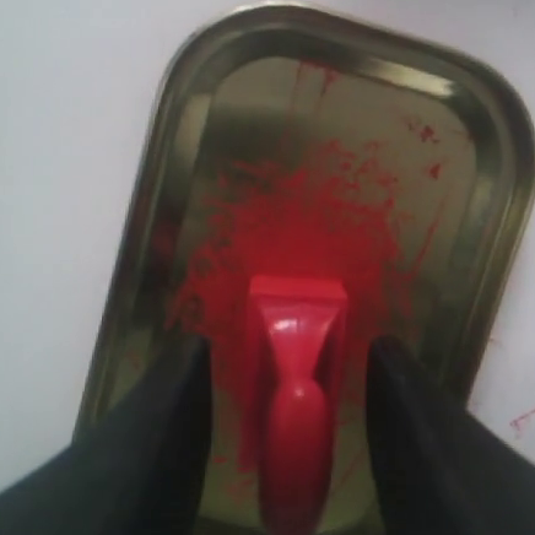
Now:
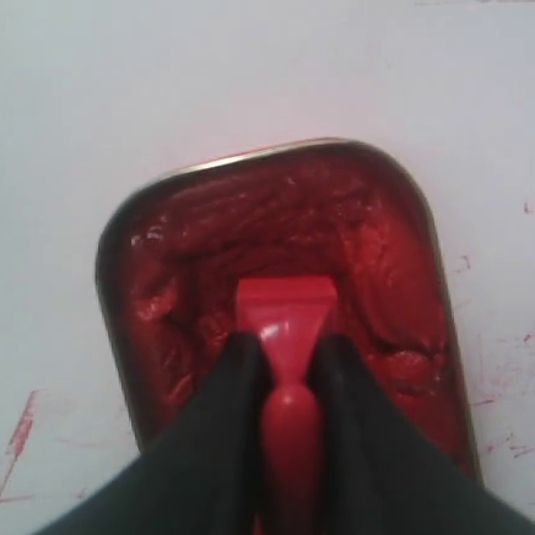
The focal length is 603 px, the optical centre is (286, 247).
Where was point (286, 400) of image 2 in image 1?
moved
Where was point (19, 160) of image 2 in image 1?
out of view
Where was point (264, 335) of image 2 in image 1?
moved
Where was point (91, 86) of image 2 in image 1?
out of view
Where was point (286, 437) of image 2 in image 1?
moved
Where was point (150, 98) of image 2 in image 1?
out of view
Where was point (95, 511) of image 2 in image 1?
on the gripper
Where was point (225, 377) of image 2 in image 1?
on the gripper
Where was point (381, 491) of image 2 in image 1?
on the gripper
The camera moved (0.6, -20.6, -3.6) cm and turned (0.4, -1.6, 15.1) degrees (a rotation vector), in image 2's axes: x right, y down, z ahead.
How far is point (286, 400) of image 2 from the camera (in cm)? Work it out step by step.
Match in image 1: it moved, so can't triangulate
Depth: about 10.0 cm
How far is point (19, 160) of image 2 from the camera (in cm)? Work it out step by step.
Match in image 1: out of view, so can't triangulate
Depth: about 16.6 cm
